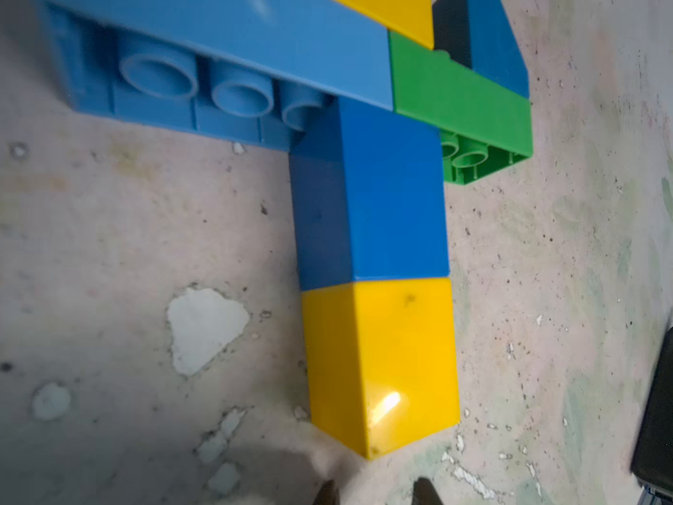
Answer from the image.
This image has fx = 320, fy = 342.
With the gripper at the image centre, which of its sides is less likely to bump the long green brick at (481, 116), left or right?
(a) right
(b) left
(b) left
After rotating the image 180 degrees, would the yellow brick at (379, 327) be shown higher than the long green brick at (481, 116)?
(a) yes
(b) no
(a) yes
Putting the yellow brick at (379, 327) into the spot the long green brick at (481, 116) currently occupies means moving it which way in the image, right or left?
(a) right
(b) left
(a) right
